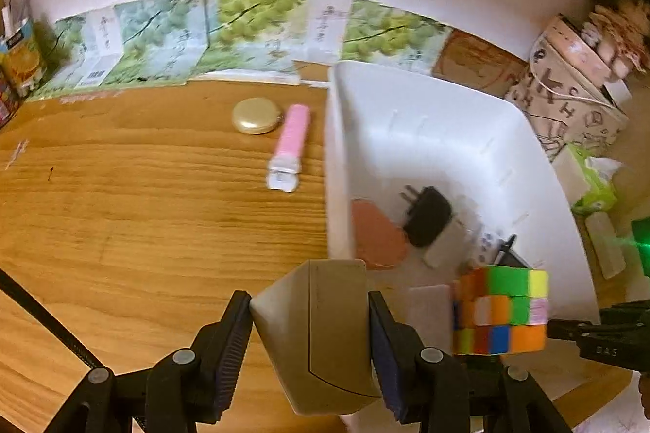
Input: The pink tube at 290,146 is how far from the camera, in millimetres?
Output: 281
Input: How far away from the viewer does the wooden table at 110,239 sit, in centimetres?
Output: 23.9
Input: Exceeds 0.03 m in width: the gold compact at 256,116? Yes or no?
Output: yes
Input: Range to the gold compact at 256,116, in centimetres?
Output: 30.7
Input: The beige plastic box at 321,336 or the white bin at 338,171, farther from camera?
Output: white bin
